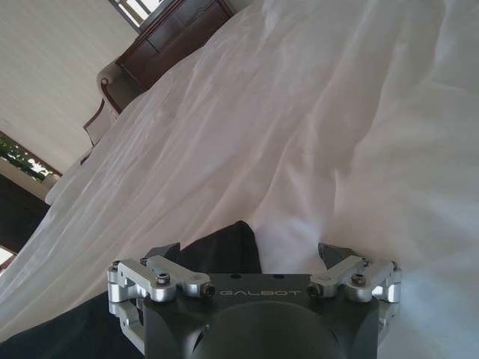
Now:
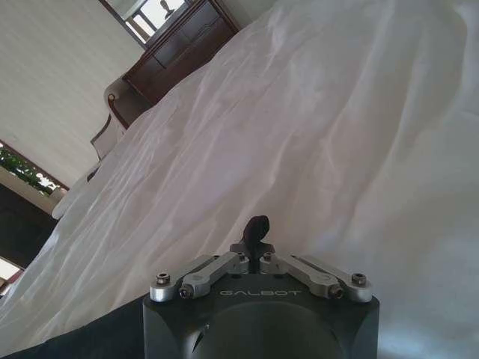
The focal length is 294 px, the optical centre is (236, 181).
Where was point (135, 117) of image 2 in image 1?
[128, 101]
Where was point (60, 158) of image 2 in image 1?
[53, 143]
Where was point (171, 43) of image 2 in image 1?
[165, 26]
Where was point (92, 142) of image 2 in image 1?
[85, 128]
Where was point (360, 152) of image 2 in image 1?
[340, 125]
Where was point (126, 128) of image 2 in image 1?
[119, 112]
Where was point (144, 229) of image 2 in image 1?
[138, 204]
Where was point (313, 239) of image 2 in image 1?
[294, 203]
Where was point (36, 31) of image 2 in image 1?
[25, 11]
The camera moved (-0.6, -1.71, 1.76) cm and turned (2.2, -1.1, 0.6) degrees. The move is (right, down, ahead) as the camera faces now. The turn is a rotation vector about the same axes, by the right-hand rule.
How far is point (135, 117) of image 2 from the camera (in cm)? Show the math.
Match in image 1: (128, 101)
Lens distortion: small
Corrected for the turn = (128, 101) rotated by (-2.2, 1.1, -0.6) degrees = (135, 115)
Disparity in y = 115 - 117 = -2 px, too small to triangulate
Depth by eye ≈ 301.2 cm
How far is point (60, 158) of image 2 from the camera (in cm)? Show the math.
Match in image 1: (53, 143)
Lens distortion: small
Corrected for the turn = (53, 143) rotated by (-2.2, 1.1, -0.6) degrees = (61, 157)
Disparity in x = 61 - 60 = 1 px, too small to triangulate
Depth by eye ≈ 396.7 cm
